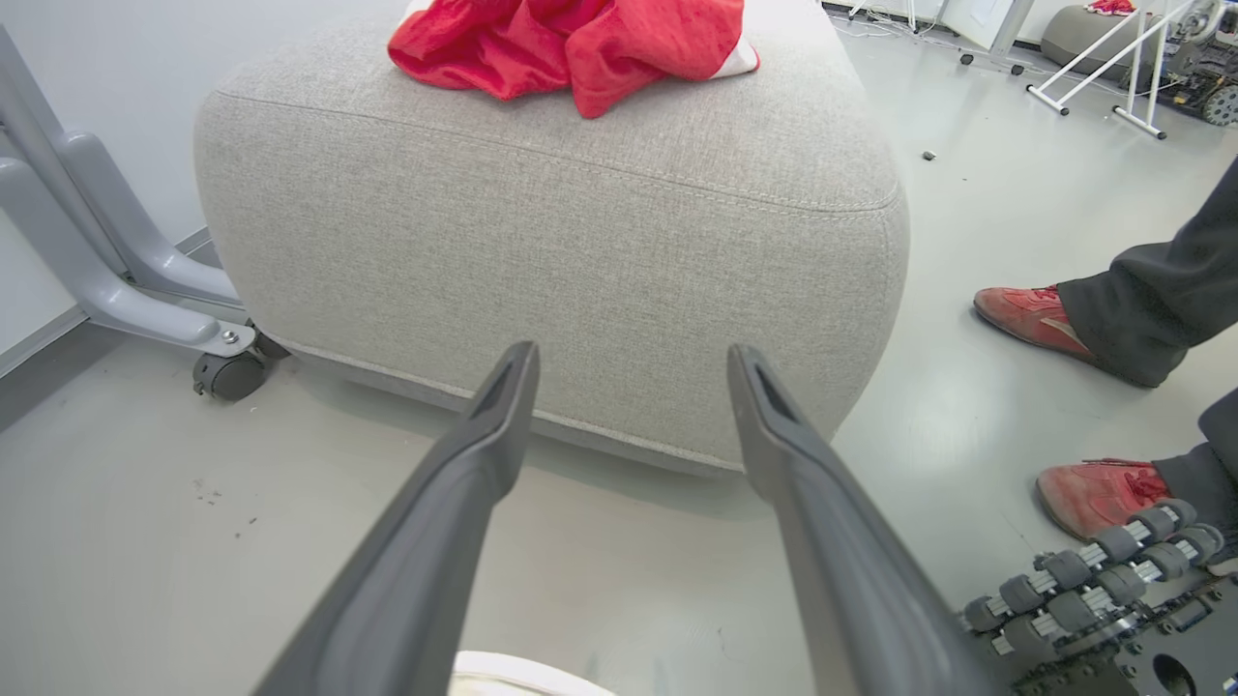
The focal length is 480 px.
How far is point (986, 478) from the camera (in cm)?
53.5
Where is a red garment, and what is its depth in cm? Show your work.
Pixel: (505, 46)
Edges: (392, 58), (726, 58)
Span in the image = 726 - 392 = 334 px
Physical span: about 21.7 cm
Distance = focal length * physical span / span in the image = 480 * 21.7 / 334 = 31.2 cm
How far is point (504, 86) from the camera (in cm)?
28.2
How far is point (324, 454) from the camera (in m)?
0.465
